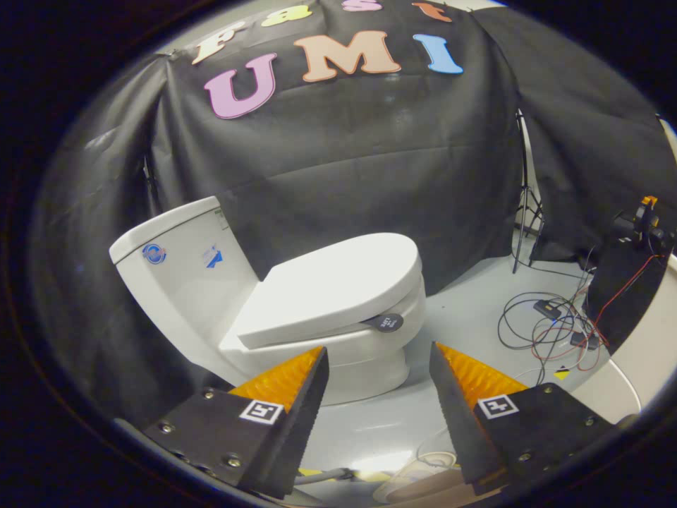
(1) Distance of the thin light stand at pixel (528,209) from the lens?
[a] 927 mm [b] 504 mm
Solution: [a] 927 mm
(2) Taking depth into account, what's the distance between the pale grey floor at pixel (465,317) and the spot at pixel (510,306)?
[a] 358 mm [b] 211 mm
Solution: [b] 211 mm
(3) Work out which of the pale grey floor at pixel (465,317) and the spot at pixel (297,295) is closer to the camera.
[a] the spot at pixel (297,295) [b] the pale grey floor at pixel (465,317)
Solution: [a] the spot at pixel (297,295)
(4) Camera distance of the spot at pixel (287,106)?
[a] 619 mm [b] 936 mm
Solution: [a] 619 mm
(5) Does the spot at pixel (472,374) appear deeper in the image than the spot at pixel (348,343)?
[a] Yes [b] No
Solution: [b] No
(6) The spot at pixel (273,339) is how far from the camera?
[a] 349 mm [b] 3130 mm [c] 726 mm [d] 1507 mm
Solution: [a] 349 mm
(7) What is the true 3D distance from the thin light stand at pixel (528,209) to the spot at pixel (340,414)?
[a] 657 mm [b] 960 mm [c] 1402 mm [d] 2046 mm
Solution: [c] 1402 mm
